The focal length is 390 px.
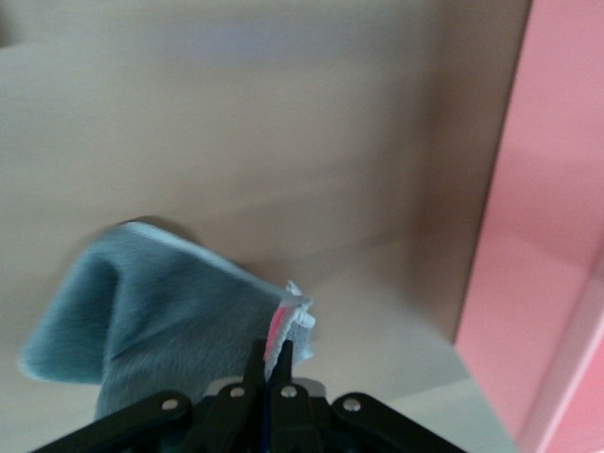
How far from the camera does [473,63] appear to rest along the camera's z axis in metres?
0.21

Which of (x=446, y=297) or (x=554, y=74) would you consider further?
(x=446, y=297)

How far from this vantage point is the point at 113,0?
0.15 metres

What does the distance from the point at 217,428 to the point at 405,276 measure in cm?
20.3

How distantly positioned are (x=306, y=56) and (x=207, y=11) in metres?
0.05

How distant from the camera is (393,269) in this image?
268 millimetres

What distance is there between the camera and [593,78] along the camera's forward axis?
16.7 centimetres

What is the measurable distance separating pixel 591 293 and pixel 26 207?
278 millimetres

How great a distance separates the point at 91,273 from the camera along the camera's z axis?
0.673ft

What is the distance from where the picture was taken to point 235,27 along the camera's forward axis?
0.17 metres

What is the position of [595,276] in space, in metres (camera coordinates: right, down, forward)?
(0.139, 0.023, 0.180)

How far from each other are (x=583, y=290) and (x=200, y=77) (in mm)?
212

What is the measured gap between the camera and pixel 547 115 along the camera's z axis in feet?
0.64

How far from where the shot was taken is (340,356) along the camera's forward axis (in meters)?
0.30

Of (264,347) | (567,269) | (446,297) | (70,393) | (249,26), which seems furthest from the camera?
(446,297)

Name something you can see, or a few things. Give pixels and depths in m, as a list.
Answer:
- cloth [149, 321]: 0.215 m

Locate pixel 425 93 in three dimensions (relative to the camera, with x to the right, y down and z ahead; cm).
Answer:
(6.8, -7.3, 21.0)

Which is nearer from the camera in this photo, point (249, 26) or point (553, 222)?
point (249, 26)
